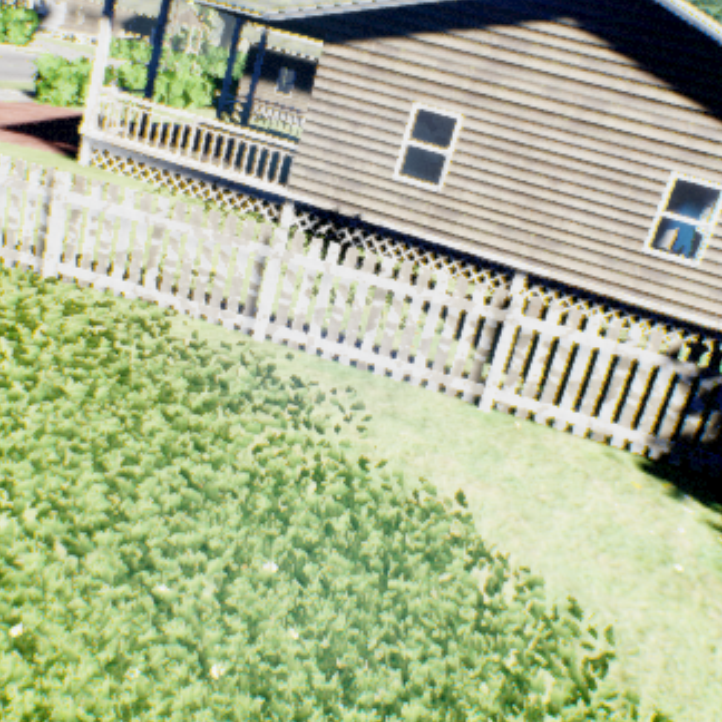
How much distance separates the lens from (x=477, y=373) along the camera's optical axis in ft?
24.2

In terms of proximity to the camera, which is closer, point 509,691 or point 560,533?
point 509,691

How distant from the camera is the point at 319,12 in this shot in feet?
42.2

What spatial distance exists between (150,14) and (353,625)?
79.9 m

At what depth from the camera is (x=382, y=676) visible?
391cm

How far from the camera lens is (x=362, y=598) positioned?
438 centimetres

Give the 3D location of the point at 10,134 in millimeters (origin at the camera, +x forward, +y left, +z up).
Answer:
(17589, 9221, 5946)

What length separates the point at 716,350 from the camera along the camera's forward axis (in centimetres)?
693

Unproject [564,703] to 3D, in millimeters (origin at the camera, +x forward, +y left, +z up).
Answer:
(4179, -1063, -1748)

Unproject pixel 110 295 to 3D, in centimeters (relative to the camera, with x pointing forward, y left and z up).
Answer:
(760, 272, 74)

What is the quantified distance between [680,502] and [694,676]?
91.6 inches

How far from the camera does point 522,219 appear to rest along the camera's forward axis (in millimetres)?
13984

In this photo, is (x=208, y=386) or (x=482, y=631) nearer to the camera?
(x=482, y=631)

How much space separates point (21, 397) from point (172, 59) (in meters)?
69.3

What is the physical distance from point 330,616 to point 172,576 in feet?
2.92

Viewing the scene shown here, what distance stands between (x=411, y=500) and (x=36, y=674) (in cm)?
279

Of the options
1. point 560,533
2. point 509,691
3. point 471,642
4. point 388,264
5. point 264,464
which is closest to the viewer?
point 509,691

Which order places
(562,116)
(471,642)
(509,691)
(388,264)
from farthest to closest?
(562,116) > (388,264) > (471,642) > (509,691)

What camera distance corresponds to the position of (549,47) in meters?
12.8

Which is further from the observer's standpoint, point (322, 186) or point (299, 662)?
point (322, 186)

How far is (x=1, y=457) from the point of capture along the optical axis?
15.2 feet

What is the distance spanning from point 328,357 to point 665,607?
370 centimetres

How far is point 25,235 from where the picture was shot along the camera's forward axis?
24.9ft
